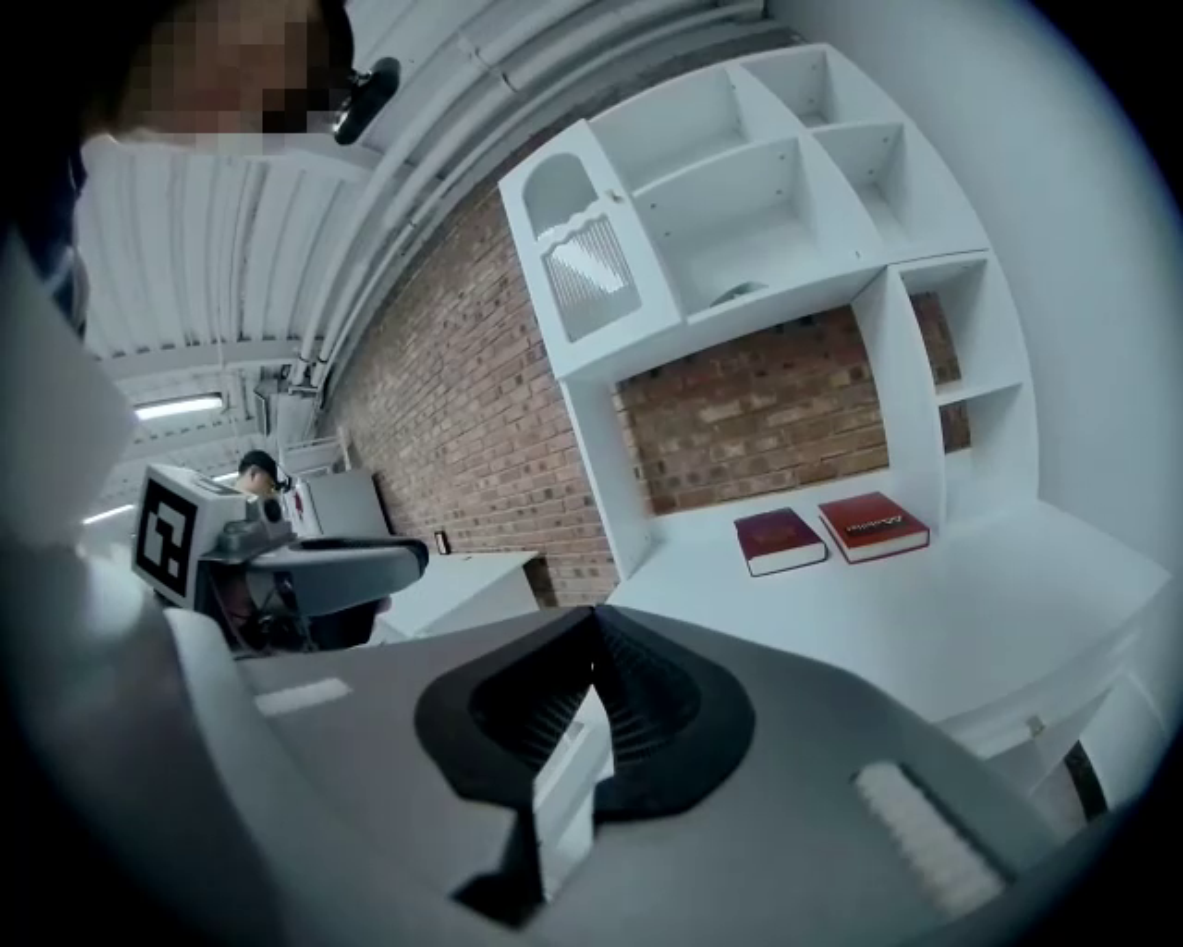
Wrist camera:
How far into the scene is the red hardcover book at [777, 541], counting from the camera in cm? 51.2
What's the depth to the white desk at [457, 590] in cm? 94.5
